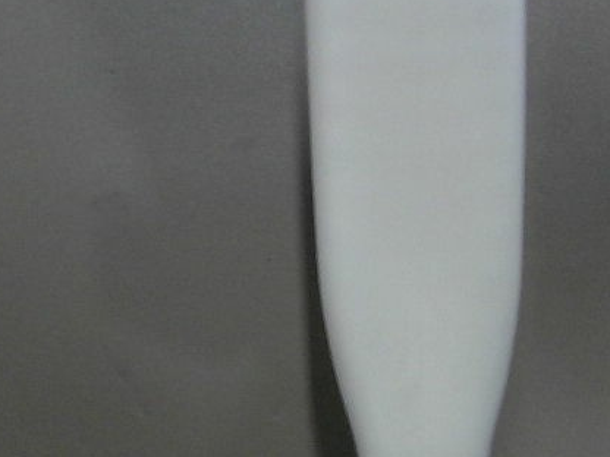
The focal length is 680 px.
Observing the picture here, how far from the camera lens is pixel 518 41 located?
11.1 cm

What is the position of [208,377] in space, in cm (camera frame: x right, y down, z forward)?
(-3.2, 5.0, 23.2)

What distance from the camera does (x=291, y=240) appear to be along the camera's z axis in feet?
0.74

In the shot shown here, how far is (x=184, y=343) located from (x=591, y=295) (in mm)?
137

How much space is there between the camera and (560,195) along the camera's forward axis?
218 millimetres

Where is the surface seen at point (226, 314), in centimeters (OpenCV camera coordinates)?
(-2.6, 2.9, 22.9)

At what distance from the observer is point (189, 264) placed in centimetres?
22.8

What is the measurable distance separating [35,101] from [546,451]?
8.10 inches

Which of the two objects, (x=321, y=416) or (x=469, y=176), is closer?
(x=469, y=176)

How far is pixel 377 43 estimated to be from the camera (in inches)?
4.34

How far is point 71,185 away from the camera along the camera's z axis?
0.749 ft

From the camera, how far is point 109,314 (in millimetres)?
232

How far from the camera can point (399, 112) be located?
0.365 ft

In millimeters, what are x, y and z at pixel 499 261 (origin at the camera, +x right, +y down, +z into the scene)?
(34, 6, 115)

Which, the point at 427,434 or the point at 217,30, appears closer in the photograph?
the point at 427,434

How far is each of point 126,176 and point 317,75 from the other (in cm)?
12.7

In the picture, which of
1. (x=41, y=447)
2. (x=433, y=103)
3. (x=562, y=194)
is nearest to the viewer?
(x=433, y=103)

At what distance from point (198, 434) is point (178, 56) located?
0.413 feet

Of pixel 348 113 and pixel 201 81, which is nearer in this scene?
pixel 348 113

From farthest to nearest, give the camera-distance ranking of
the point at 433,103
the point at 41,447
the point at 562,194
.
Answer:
the point at 41,447
the point at 562,194
the point at 433,103

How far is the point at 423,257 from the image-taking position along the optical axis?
115mm

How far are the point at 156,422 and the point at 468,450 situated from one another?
0.466 ft

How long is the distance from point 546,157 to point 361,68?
0.13 meters
